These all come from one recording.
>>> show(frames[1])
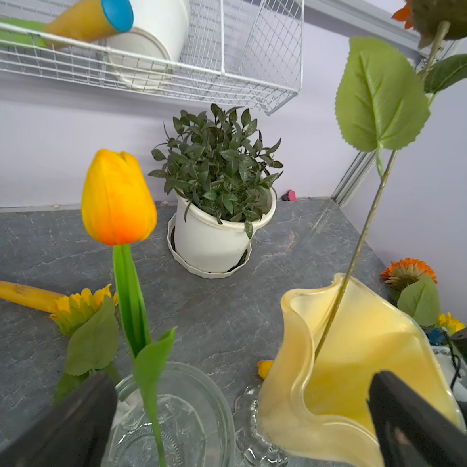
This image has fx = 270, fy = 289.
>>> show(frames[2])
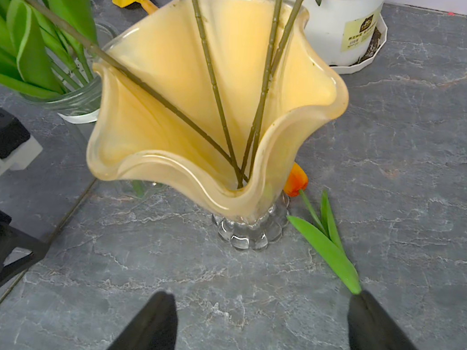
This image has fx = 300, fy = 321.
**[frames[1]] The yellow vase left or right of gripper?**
right

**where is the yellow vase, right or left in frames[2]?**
left

